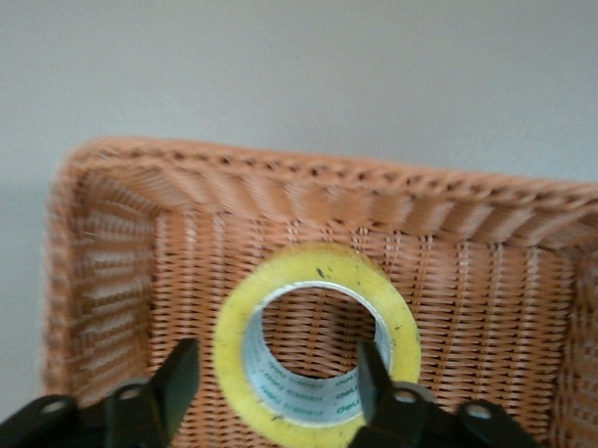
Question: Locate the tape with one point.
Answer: (x=319, y=263)

